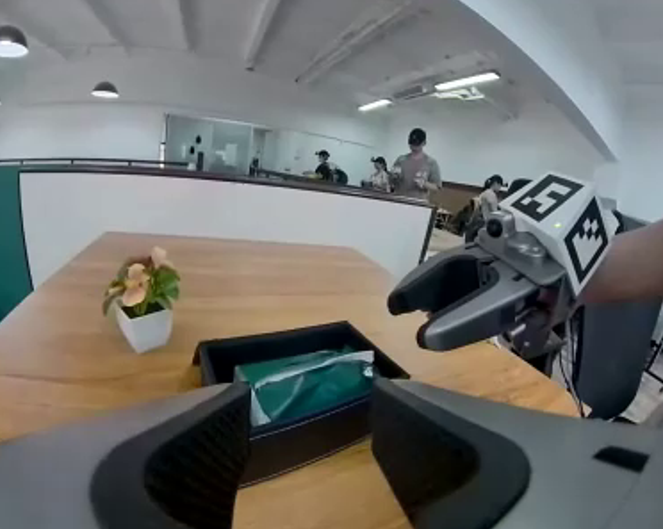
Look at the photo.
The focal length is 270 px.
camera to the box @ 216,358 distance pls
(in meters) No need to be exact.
Approximately 0.28 m.
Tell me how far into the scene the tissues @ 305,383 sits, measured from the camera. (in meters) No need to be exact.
The tissues @ 305,383 sits about 0.26 m away.
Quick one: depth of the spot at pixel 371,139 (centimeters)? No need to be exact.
Close to 586 cm.
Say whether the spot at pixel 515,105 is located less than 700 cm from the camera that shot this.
Yes.
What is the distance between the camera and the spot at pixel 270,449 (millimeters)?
Close to 207 mm.
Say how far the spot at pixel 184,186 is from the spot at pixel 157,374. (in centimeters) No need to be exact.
~76 cm
